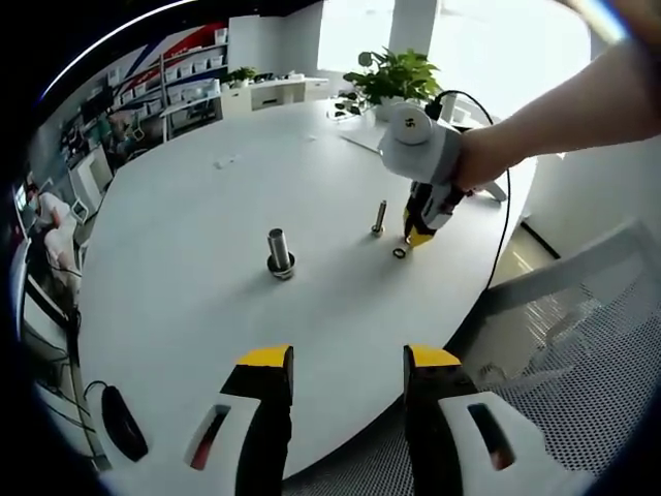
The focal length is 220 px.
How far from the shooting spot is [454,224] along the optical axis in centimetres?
37.9

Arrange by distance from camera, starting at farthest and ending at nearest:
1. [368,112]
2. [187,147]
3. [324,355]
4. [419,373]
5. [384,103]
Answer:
[368,112] → [384,103] → [187,147] → [324,355] → [419,373]

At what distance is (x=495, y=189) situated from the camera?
0.456m

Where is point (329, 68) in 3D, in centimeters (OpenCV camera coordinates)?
(-28.4, -348.3, 308.9)

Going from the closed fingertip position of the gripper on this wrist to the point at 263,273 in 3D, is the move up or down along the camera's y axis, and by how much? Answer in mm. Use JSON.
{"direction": "up", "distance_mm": 22}

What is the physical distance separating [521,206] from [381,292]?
561 mm

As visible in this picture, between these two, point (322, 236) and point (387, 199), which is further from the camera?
point (387, 199)

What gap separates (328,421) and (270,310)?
0.142 m

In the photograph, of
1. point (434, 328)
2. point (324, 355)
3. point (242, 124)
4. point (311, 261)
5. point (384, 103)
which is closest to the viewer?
point (324, 355)

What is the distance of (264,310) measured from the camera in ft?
0.794

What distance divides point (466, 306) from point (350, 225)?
8.46 inches

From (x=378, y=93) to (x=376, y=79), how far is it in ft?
0.224

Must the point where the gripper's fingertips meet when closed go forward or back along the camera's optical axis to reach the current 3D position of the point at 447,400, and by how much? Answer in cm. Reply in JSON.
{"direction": "back", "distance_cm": 6.6}

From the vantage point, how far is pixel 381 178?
46.2 centimetres

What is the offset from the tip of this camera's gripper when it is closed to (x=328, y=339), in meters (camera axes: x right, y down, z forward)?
(-0.015, 0.046, 0.103)

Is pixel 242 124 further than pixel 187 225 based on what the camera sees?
Yes

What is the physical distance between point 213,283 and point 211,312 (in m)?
0.044

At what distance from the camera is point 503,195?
17.93 inches

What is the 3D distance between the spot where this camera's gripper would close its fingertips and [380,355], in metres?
0.120

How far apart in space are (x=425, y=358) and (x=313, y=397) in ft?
0.494

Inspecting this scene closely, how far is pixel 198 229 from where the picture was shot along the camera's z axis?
0.319m

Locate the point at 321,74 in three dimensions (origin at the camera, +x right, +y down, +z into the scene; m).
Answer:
(-0.458, -3.494, 3.277)

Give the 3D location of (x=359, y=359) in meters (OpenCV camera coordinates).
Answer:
(0.016, 0.115, 0.215)

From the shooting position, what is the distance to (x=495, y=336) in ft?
0.790

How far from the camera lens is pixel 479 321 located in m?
0.265

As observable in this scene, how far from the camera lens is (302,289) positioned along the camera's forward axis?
0.873 ft

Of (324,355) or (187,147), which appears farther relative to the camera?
(187,147)
